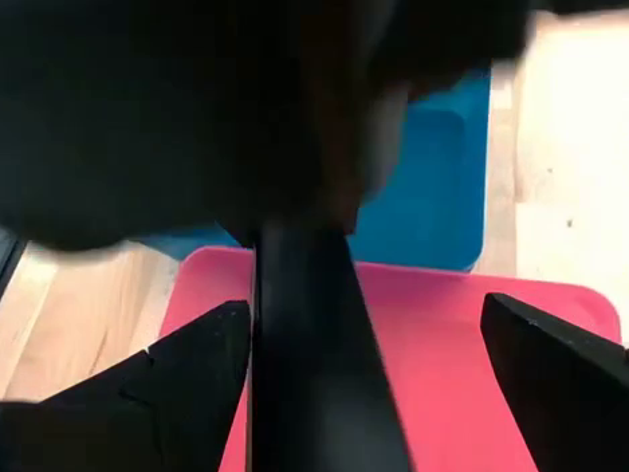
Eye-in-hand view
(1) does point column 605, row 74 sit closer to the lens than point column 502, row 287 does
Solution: No
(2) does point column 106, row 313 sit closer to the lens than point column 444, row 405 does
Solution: No
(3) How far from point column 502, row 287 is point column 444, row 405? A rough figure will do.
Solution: 9cm
